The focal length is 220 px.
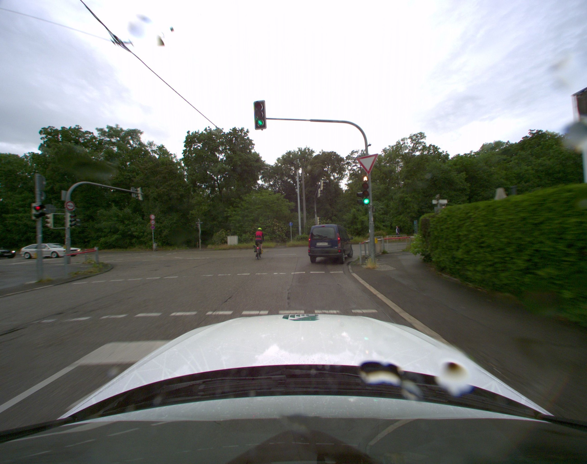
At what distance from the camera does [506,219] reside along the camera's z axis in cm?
400

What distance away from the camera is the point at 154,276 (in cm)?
876

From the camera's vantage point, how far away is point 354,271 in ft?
25.4

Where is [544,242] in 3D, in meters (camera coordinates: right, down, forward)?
(3.76, 0.17, 3.35)

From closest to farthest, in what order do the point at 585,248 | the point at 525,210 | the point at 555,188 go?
the point at 585,248, the point at 555,188, the point at 525,210

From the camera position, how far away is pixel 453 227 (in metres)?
5.50

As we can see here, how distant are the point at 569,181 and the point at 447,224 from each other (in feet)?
7.74

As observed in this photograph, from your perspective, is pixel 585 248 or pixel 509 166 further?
pixel 509 166

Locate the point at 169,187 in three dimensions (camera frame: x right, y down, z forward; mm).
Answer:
(-19157, -6414, 32743)

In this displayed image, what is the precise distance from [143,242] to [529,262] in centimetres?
3736

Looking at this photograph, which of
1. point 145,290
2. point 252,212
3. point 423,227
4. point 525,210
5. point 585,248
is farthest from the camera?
point 252,212

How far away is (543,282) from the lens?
353 cm

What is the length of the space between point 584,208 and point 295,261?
927cm

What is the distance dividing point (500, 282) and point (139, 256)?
22414mm

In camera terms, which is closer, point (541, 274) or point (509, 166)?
point (541, 274)

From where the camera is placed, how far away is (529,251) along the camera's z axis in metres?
3.63

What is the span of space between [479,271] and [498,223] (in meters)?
1.25

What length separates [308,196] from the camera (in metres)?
34.2

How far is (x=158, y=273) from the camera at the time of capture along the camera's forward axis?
9.38 m

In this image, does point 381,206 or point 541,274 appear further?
point 381,206

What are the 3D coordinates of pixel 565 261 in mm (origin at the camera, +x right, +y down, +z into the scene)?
(3814, 431, 3127)

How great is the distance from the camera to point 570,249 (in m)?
3.06

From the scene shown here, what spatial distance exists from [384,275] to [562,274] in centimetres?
368
